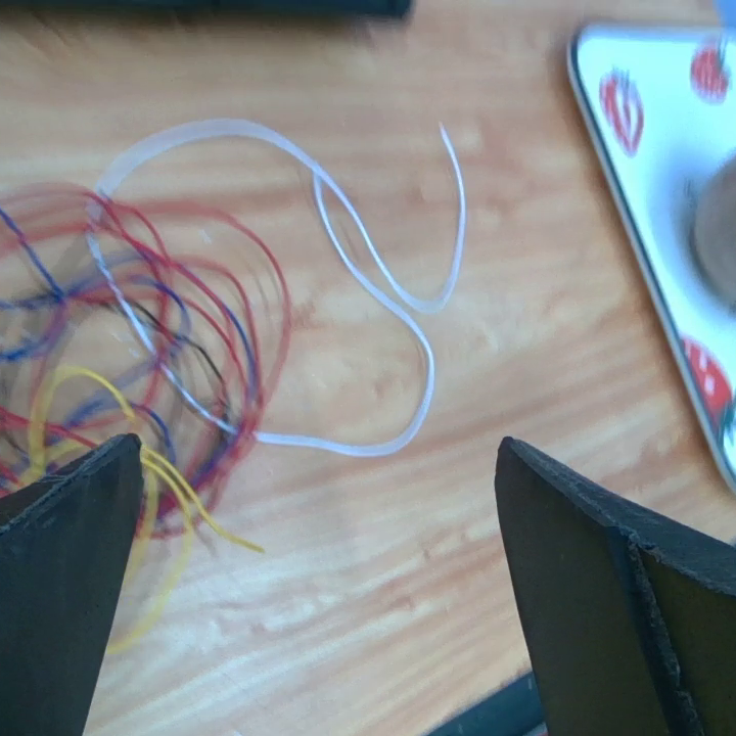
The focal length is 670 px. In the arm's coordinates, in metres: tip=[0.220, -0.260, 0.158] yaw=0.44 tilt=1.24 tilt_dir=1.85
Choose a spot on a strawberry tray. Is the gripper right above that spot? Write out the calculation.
Strawberry tray: at (648, 230)
Where the gripper would land: (164, 521)
Gap right in the image: about 0.313 m
Gap up in the image: about 0.215 m
Image right, in the arm's axes = (cos(yaw), sin(yaw)) = (cos(0.44), sin(0.44)) = (0.905, 0.426)
Image up, in the arm's axes = (-sin(yaw), cos(yaw)) = (-0.426, 0.905)
Move = gap right * image right + gap up * image up = 0.313 * (0.905, 0.426) + 0.215 * (-0.426, 0.905) = (0.192, 0.328) m
New position = tip + move = (0.220, -0.260) + (0.192, 0.328) = (0.412, 0.068) m
Length of the move = sqrt(0.192^2 + 0.328^2) = 0.380 m
Lined up (within 0.02 m)? 0.380 >= 0.02, so no
